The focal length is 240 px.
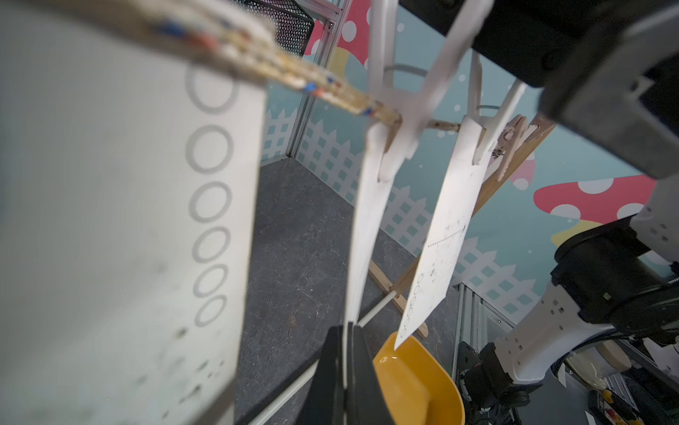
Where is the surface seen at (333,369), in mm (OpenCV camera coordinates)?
(-3, 46, 71)

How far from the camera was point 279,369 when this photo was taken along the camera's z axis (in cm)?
38.4

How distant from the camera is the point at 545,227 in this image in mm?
605

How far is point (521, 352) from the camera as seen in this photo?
389 mm

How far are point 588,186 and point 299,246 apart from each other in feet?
2.230

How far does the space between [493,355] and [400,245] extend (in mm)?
367

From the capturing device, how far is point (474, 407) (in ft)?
1.530

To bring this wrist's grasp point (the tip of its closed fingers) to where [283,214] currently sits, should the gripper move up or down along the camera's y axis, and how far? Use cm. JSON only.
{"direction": "up", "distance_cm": 3.1}

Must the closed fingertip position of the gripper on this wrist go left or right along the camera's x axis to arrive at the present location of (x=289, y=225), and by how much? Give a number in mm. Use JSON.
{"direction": "left", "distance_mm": 139}

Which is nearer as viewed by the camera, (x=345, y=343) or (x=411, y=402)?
(x=345, y=343)

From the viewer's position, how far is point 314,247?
60.4 centimetres

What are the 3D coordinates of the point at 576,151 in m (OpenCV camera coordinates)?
(0.520, -0.115, 0.527)

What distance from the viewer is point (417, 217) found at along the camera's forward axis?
0.763m

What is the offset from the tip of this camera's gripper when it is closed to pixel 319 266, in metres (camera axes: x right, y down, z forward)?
(-0.055, 0.085, 0.472)

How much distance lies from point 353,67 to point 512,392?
2.604ft

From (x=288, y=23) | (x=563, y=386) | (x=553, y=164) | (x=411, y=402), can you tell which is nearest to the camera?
(x=288, y=23)

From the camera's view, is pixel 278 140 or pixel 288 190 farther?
pixel 278 140

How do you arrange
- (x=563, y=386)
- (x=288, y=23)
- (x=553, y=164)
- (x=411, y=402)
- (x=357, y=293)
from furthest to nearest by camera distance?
(x=563, y=386) > (x=553, y=164) > (x=411, y=402) > (x=288, y=23) > (x=357, y=293)

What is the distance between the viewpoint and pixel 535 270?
0.649 metres

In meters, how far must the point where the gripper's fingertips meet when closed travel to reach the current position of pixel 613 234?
0.370

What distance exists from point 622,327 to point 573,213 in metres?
0.400

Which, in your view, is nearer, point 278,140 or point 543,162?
point 543,162

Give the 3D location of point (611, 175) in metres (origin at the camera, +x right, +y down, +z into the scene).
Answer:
(0.583, -0.063, 0.513)

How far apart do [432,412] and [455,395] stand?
0.184ft

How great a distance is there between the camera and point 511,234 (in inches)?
25.48

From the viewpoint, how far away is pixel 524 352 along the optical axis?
1.259ft

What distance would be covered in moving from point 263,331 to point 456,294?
564 mm
